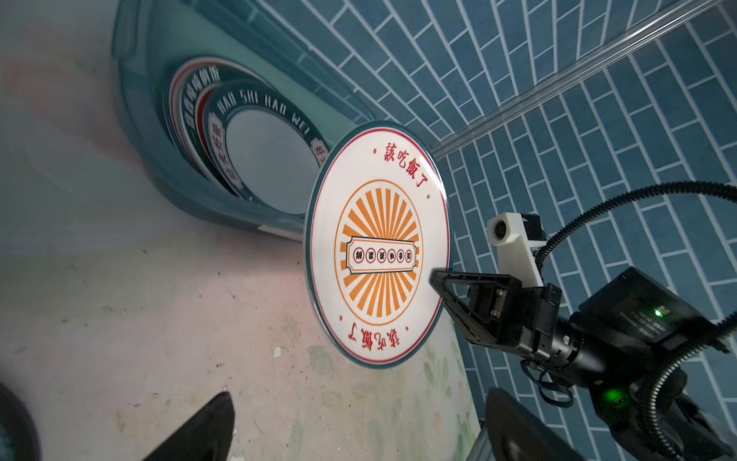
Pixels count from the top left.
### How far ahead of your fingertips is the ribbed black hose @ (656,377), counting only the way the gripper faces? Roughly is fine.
9cm

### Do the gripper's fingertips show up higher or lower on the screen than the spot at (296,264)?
lower

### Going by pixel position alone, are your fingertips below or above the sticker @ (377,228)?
below

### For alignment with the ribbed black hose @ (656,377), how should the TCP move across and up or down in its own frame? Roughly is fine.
right 25cm; down 10cm

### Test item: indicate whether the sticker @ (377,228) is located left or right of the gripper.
right

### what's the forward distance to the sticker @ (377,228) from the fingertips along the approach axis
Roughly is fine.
12cm

